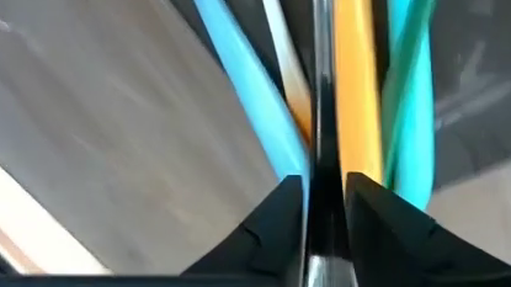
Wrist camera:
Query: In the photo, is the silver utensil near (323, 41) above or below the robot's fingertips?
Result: Above
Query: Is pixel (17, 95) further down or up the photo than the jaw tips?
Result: Up
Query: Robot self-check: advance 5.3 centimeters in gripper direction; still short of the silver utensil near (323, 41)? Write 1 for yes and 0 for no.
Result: 0
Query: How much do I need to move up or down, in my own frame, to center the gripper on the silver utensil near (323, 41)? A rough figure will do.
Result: Up: 4 centimeters
